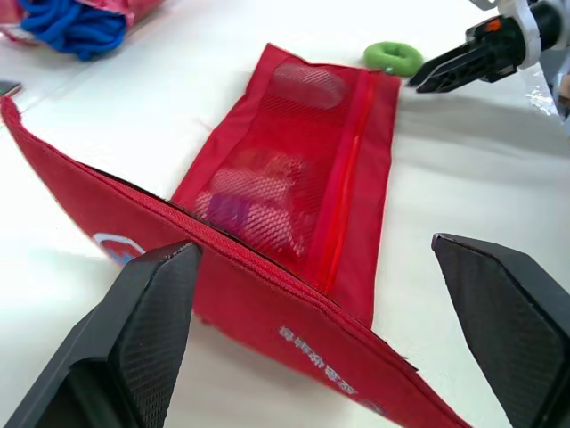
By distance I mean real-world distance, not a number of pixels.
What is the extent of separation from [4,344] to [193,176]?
0.170 m

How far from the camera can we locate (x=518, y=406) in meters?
0.067

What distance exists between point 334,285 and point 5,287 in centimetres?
22.5

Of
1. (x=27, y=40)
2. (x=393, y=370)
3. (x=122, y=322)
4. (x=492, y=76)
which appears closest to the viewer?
(x=122, y=322)

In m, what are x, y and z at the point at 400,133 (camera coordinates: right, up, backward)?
(0.117, 0.086, -0.362)

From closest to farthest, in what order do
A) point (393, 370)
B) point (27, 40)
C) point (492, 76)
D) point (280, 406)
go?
point (393, 370), point (280, 406), point (492, 76), point (27, 40)

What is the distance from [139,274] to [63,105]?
1.325 ft

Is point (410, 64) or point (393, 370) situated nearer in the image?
point (393, 370)

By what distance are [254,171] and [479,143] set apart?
231 millimetres

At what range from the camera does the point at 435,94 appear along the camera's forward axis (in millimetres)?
406

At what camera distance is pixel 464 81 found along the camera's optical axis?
36.4 cm

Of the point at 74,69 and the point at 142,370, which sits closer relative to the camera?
the point at 142,370

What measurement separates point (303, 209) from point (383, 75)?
0.238 m

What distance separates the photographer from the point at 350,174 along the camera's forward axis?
0.988 feet

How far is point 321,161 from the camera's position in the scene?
310 mm

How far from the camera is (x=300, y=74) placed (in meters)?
0.387

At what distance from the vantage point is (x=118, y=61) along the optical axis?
1.474 feet

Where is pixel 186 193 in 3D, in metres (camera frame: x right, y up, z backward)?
(-0.083, 0.019, -0.287)

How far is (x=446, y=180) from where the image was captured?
31.7 cm

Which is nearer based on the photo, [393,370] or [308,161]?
[393,370]

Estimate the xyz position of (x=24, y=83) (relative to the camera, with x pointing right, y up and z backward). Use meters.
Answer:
(-0.318, 0.160, -0.413)

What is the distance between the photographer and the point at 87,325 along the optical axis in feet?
0.199

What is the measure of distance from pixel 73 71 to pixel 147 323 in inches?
19.04
